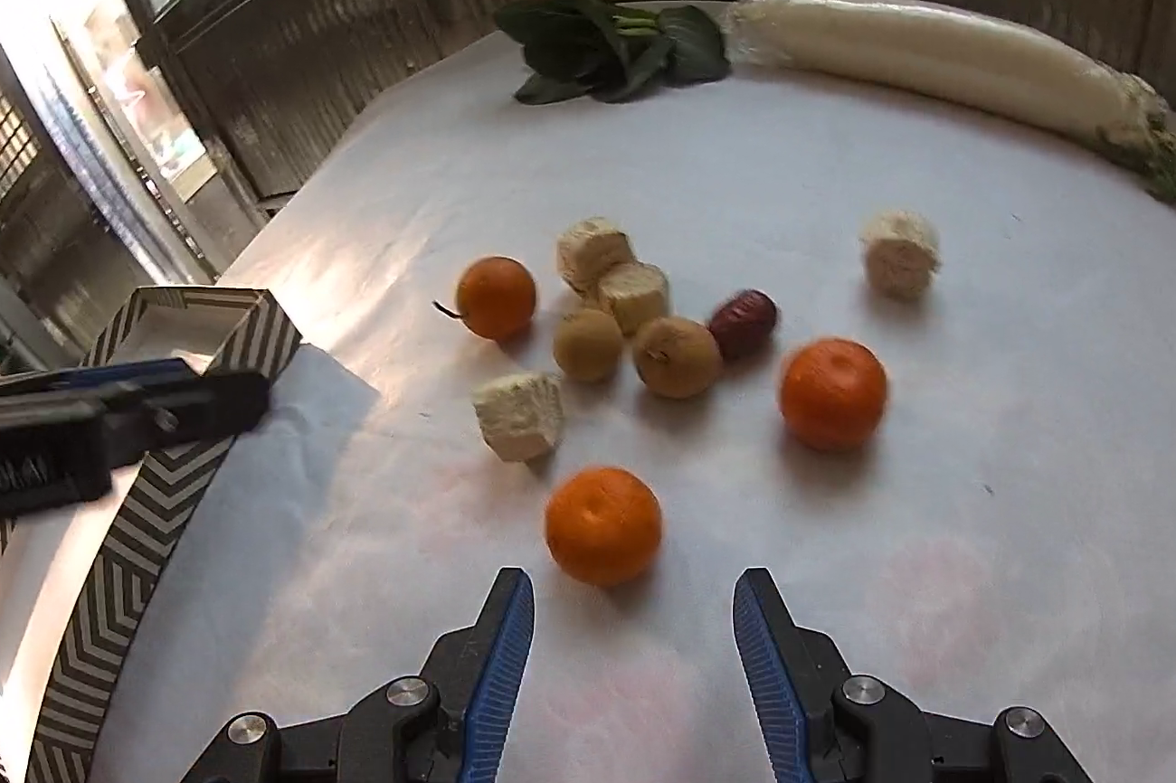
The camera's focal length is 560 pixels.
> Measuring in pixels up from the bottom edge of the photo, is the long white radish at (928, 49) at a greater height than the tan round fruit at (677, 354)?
yes
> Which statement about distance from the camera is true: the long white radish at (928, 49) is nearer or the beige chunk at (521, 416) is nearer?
the beige chunk is nearer
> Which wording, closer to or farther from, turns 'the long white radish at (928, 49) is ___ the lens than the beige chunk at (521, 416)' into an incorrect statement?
closer to
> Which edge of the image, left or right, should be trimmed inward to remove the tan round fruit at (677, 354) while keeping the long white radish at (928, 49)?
left
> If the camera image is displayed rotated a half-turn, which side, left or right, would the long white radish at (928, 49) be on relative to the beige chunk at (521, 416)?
left
